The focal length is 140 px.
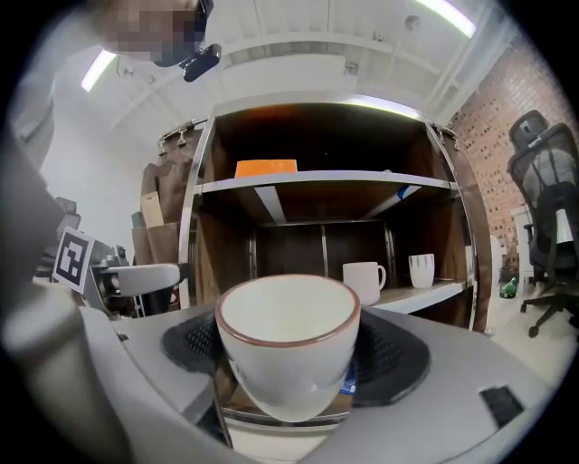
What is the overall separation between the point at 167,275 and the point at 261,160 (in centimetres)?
32.1

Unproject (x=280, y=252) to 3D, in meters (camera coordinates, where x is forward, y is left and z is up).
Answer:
(0.659, 0.057, -0.090)

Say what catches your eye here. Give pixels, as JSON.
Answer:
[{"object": "white cup", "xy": [287, 348]}]

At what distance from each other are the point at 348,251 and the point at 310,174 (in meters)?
0.492

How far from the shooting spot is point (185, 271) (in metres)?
0.193

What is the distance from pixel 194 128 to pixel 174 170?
19.6 centimetres

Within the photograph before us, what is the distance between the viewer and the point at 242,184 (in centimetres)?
27.9

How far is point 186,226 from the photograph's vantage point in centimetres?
24.1

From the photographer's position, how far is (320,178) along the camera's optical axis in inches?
10.80

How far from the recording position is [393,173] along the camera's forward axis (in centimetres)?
27.1

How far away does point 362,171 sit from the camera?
0.273 meters

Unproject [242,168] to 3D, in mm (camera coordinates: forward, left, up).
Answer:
(313, 128, 166)

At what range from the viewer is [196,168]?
26.4 centimetres

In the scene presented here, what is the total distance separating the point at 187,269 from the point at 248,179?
21.4 centimetres

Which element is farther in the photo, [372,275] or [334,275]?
[334,275]

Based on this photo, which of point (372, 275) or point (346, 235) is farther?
point (346, 235)

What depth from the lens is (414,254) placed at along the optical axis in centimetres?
46.6
